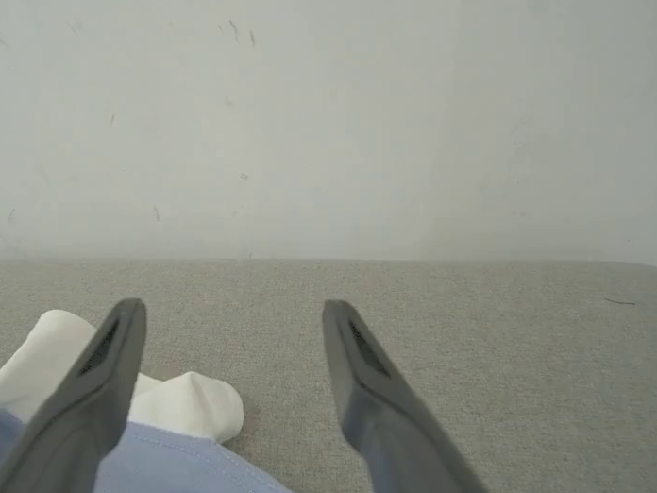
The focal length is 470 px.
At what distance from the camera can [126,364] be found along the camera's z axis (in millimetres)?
85

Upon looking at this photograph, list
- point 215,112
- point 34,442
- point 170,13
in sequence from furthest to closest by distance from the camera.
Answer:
point 215,112 → point 170,13 → point 34,442

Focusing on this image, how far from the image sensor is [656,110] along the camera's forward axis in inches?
20.15

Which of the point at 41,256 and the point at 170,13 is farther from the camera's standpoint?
the point at 41,256

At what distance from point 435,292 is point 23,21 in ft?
1.700

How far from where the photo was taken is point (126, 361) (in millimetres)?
85

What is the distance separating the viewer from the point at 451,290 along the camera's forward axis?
0.419 m

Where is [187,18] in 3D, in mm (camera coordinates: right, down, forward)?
(-145, -237, 467)

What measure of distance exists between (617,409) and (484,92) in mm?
322

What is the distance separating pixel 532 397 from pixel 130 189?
0.486 meters

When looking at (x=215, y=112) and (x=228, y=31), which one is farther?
(x=215, y=112)

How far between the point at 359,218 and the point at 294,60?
19.7 cm

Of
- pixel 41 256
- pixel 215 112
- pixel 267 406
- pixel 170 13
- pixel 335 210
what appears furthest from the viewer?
pixel 41 256

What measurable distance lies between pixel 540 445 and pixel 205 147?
17.07 inches

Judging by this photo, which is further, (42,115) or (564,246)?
(564,246)

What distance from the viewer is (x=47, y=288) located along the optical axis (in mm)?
408

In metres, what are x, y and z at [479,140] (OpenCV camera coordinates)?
(0.155, -0.112, 0.530)

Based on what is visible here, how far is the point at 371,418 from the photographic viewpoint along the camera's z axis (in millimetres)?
83

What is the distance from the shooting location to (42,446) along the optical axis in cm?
6.3

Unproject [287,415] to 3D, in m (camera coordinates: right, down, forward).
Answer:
(-0.025, 0.101, 0.279)

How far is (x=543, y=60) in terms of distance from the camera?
0.489 m

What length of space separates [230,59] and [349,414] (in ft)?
1.553

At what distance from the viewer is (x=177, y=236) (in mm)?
603
